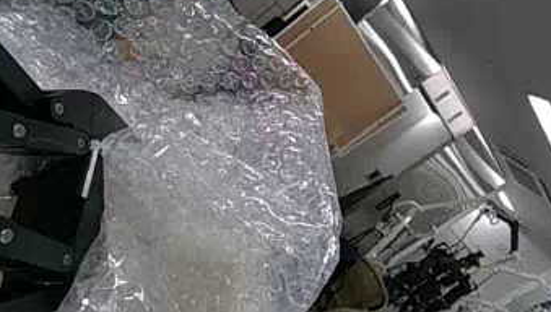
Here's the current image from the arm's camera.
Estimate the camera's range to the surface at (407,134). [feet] 16.0
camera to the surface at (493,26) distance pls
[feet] 9.2
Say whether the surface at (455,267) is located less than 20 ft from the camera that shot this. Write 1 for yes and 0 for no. 1
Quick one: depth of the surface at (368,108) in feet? 11.2
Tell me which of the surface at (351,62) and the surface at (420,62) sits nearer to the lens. surface at (351,62)
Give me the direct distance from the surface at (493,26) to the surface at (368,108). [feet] 4.0
